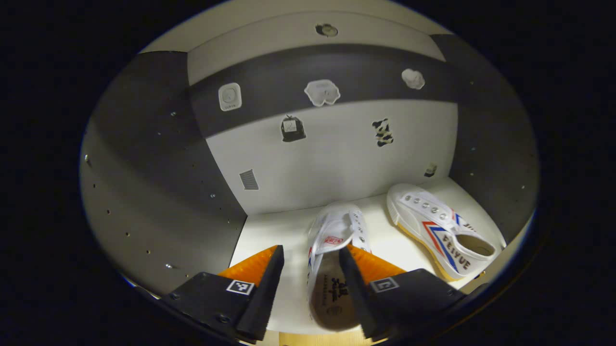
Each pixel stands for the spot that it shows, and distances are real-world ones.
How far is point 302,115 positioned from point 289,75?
0.232 ft

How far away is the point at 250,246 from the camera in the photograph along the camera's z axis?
9.16 inches

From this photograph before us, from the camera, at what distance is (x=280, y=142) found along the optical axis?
0.223 meters

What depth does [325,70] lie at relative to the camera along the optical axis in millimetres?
163

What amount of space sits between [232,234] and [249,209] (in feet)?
0.255

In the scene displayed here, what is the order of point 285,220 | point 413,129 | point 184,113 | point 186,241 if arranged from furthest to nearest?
point 285,220 → point 413,129 → point 184,113 → point 186,241

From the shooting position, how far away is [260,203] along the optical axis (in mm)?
289

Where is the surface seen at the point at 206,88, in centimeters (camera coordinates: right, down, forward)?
(-15.7, -15.0, 16.2)

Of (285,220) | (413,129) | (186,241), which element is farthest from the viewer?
(285,220)

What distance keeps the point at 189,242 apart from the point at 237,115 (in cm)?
21.1

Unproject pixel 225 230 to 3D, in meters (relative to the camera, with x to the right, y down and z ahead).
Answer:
(-0.139, 0.110, 0.217)

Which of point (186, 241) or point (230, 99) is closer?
point (186, 241)

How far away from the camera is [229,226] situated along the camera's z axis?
0.760ft

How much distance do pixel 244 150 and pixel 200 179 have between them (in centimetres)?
8.6

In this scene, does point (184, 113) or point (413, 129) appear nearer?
point (184, 113)

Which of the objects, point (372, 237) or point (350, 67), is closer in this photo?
point (350, 67)

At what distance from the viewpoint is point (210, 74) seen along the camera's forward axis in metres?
0.150

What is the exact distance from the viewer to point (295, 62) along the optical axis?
0.510 ft

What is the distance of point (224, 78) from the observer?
15.9 cm

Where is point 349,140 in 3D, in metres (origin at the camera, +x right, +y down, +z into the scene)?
(0.062, -0.058, 0.222)

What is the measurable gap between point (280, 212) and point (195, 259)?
20.2 centimetres

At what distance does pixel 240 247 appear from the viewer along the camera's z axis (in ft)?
0.753

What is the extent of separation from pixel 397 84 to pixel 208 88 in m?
0.292
